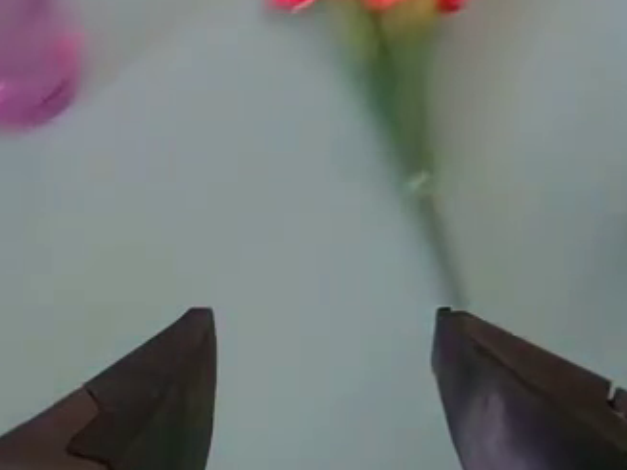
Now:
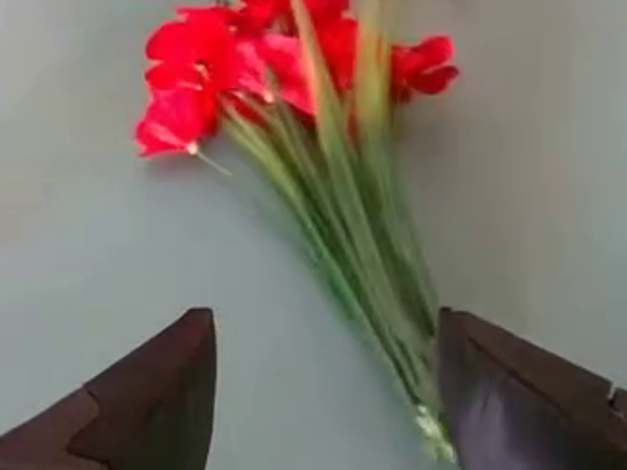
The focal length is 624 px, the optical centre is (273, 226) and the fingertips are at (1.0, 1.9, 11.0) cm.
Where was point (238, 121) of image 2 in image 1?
[338, 0]
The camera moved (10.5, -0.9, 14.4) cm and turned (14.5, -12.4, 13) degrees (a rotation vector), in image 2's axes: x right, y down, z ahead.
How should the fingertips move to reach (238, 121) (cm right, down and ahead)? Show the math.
Match in image 1: (338, 0)
Lens distortion: small
Without the rotation = (338, 0) rotated by (-14.5, 12.4, -13) degrees = (436, 137)
Parallax in x = 436 − 238 = 198 px
Pixels from centre = 436 − 273 = 163 px
Depth = (focal length × move right − pixels from centre × move ahead) / parallax = (624 × 10.5 − 163 × 14.4) / 198 = (6552 − 2347.2) / 198 = 4204.8 / 198 = 21.2 cm
Right of the camera = (x − centre x) × depth / focal length = (238 − 273) × 21.2 / 624 = -1.2 cm
Down from the camera = (y − centre y) × depth / focal length = (121 − 226) × 21.2 / 624 = -3.6 cm
From the fingertips = (right, down, depth) − fingertips = (-1.2, -3.6, 21.2) − (1.0, 1.9, 11.0) = (-2.2, -5.5, 10.2) cm
Between the fingers? no
